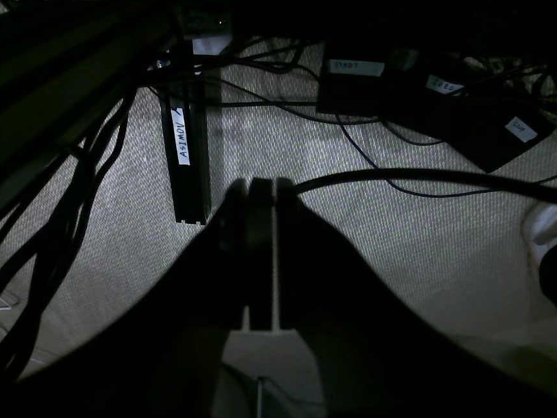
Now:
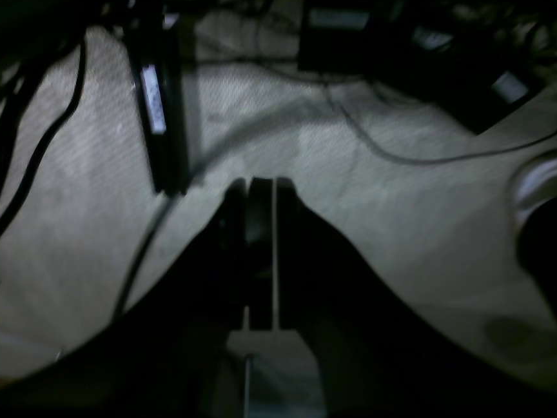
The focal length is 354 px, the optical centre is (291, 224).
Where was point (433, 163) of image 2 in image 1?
[446, 197]
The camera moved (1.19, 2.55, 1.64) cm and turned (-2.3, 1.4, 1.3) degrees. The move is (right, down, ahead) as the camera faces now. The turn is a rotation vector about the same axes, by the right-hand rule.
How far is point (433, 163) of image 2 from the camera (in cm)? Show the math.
In image 1: (446, 197)
Lens distortion: small
Without the rotation = (446, 197) rotated by (2.3, -1.4, -1.3) degrees = (436, 180)
Shift in y = 180 - 163 = 17 px
Pixels from centre = 180 - 224 = -44 px
Depth = (focal length · move down - pixels from centre · move ahead) / shift = (354 · 2.55 - (-44) · 1.64) / 17 = (902.7 - (-72.16)) / 17 = 974.86 / 17 = 57.3 cm
